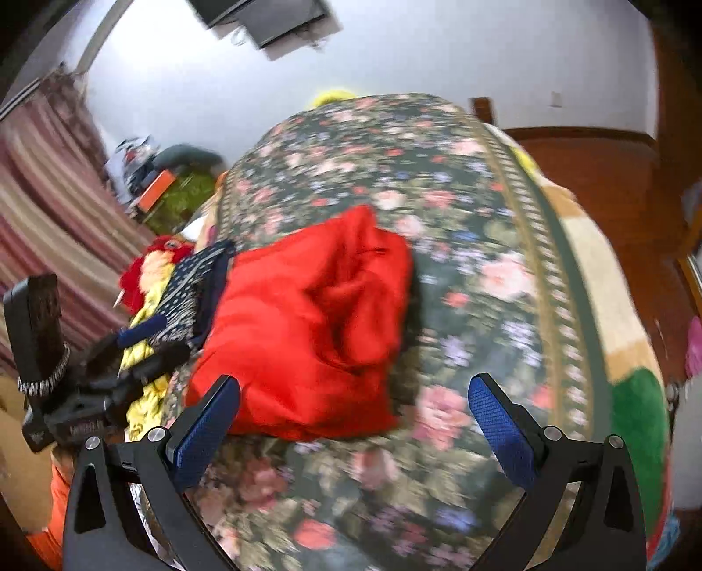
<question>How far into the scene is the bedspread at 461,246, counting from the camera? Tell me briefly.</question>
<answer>The camera is separated from the bedspread at 461,246 by 11.0 inches.</answer>
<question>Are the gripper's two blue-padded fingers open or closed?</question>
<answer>Open, with a gap between them</answer>
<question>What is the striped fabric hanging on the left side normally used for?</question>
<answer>It is a curtain, normally used to cover a window and block light or give privacy.</answer>
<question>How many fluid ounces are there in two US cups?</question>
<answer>16 fluid ounces</answer>
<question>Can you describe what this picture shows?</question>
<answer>A gripper with blue-padded fingers is held over a flower-patterned bed with a piece of red cloth on it, in a room with white walls and a reddish-brown floor.</answer>
